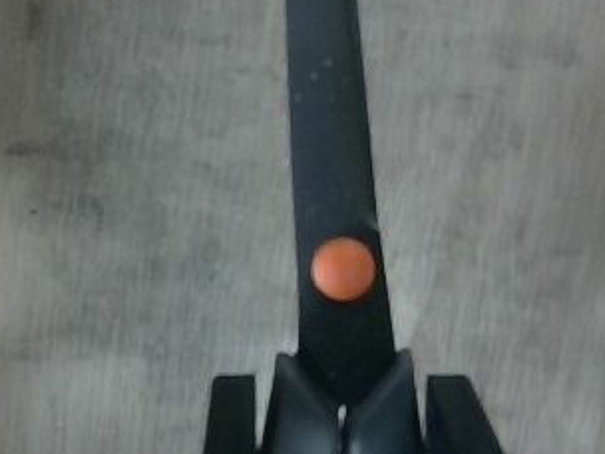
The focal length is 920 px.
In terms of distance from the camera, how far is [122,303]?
0.210 meters

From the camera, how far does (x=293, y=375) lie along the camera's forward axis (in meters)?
0.147

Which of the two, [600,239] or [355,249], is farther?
[600,239]

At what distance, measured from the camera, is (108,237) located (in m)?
0.208

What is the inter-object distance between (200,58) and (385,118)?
0.141 ft

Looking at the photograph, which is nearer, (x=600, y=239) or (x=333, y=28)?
(x=333, y=28)

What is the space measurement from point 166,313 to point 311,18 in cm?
9.1

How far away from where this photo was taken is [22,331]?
8.33 inches

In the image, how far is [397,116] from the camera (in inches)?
7.97

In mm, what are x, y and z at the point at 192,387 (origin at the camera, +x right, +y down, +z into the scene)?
(-25, 36, 212)

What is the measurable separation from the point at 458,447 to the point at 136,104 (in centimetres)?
10.7

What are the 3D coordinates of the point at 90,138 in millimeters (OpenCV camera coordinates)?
(-48, -20, 205)

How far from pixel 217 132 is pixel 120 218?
30mm

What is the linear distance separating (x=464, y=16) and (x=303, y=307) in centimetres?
8.5

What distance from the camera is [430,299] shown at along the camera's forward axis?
20.8cm

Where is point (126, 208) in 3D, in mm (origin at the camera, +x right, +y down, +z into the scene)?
(-40, -4, 207)

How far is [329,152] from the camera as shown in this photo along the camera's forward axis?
0.143m

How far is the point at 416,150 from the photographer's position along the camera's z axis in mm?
203

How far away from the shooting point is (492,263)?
0.679 ft

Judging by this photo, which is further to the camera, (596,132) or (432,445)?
(596,132)

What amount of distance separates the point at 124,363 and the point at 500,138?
9.9 cm
